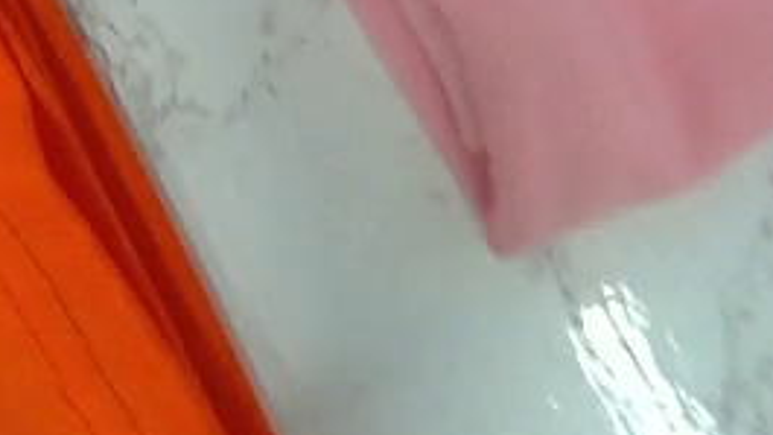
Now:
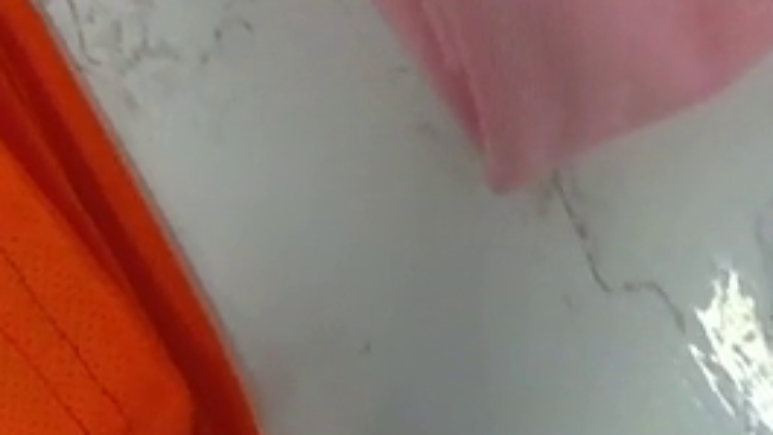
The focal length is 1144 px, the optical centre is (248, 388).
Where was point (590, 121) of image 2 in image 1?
[591, 204]
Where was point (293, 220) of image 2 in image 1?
[305, 270]
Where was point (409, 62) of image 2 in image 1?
[421, 134]
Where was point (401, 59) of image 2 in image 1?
[413, 131]
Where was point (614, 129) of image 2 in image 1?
[609, 211]
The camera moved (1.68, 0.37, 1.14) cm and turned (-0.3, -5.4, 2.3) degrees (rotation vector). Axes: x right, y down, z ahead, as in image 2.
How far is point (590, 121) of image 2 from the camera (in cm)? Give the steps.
In image 1: (591, 204)
Lens distortion: small
Without the rotation = (591, 204) rotated by (0.3, 5.4, -2.3) degrees = (704, 175)
Disparity in x = 704 − 590 = 114 px
Pixels from centre = 704 − 248 = 456 px
Depth = (focal length × move right − pixels from centre × move ahead) ÷ disparity = (1144 × 1.68 − 456 × 1.14) ÷ 114 = (1921.92 − 519.84) ÷ 114 = 1402.08 ÷ 114 = 12.3 cm
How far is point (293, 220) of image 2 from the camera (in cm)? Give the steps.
In image 1: (305, 270)
Lens distortion: small
Without the rotation = (305, 270) rotated by (0.3, 5.4, -2.3) degrees = (409, 258)
Disparity in x = 409 − 293 = 116 px
Pixels from centre = 409 − 248 = 161 px
Depth = (focal length × move right − pixels from centre × move ahead) ÷ disparity = (1144 × 1.68 − 161 × 1.14) ÷ 116 = (1921.92 − 183.54) ÷ 116 = 1738.38 ÷ 116 = 15.0 cm
